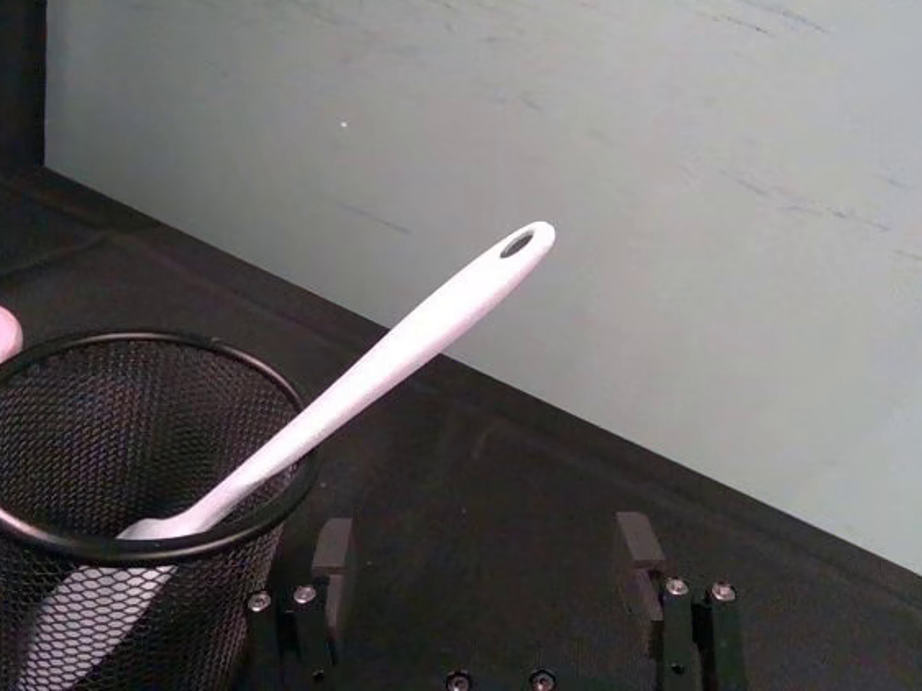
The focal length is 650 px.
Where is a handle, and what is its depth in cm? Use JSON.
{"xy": [476, 289], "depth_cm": 17.2}
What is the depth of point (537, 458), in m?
0.380
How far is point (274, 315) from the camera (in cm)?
41.7
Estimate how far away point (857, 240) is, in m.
0.622
